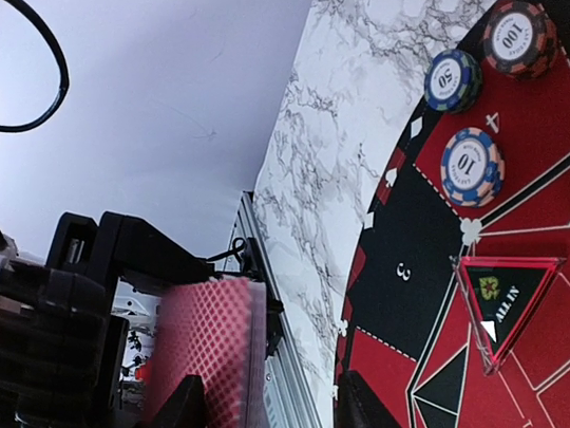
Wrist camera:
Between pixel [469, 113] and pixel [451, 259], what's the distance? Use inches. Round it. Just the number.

3

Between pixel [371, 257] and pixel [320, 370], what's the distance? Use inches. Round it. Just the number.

5

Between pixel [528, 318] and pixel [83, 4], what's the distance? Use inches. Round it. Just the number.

23

